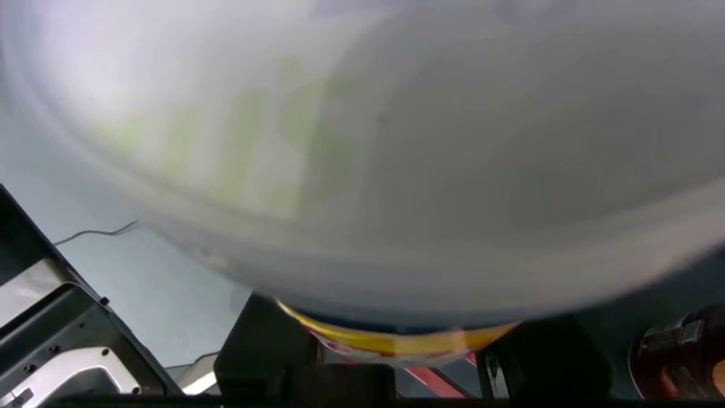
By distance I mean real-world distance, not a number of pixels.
how far away is the spot at pixel (43,328) from the spot at pixel (88,270)
Roughly is fine.
1.2 metres
Along the viewing direction, how far away is the spot at pixel (25,291)? Roughly is fine.
0.4 metres
Which one is closer up, the spot at pixel (196,330) or the spot at pixel (637,314)?
the spot at pixel (637,314)
Tell which is farther away: the spot at pixel (43,328) or the spot at pixel (88,270).
the spot at pixel (88,270)
how far away is the spot at pixel (209,306) from the spot at pixel (120,221)
Roughly is fine.
0.5 metres
